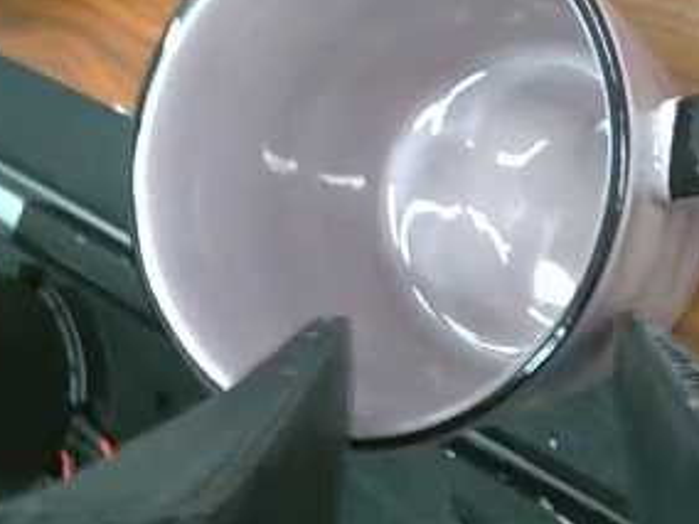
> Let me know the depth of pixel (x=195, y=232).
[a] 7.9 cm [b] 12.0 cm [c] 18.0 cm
c
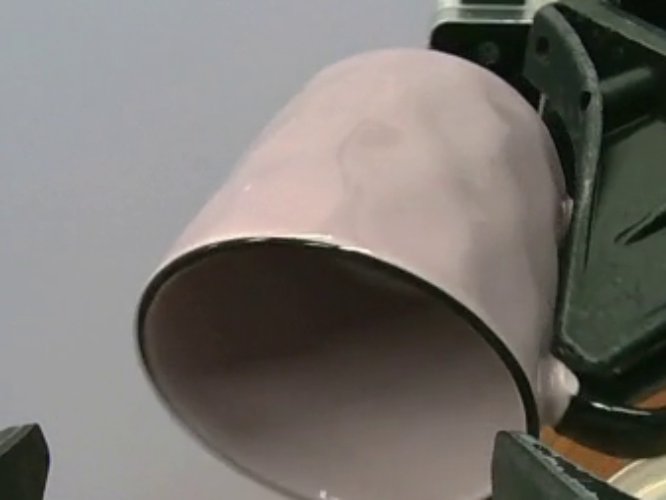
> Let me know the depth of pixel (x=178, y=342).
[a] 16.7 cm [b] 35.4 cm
a
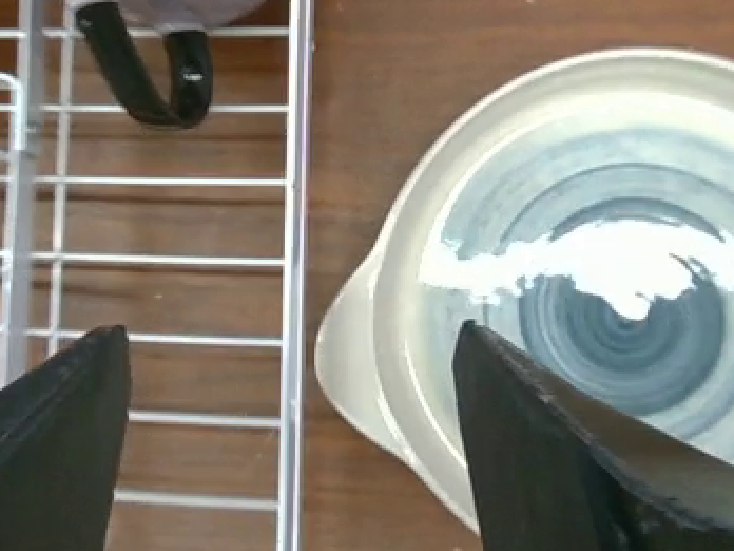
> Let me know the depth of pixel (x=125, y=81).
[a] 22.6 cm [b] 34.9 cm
a
